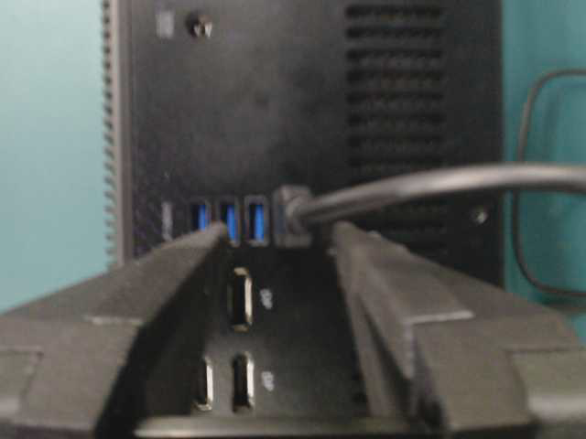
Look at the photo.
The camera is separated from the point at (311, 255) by 0.17 metres.
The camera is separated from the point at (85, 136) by 0.31 metres.
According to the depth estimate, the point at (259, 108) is 0.16 metres from the camera.
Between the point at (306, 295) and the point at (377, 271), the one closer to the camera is the point at (377, 271).
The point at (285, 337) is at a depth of 0.17 metres.
